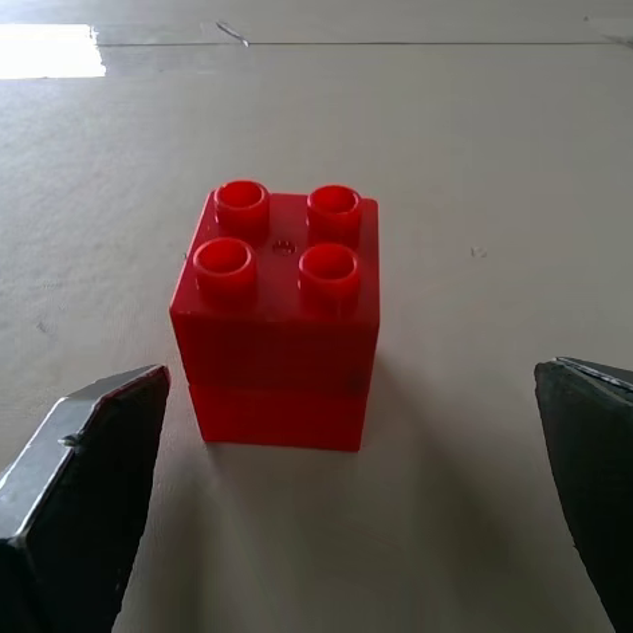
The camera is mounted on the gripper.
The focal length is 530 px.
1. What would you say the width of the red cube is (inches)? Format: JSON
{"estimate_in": 1.3}
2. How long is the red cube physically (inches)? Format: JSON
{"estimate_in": 2.0}
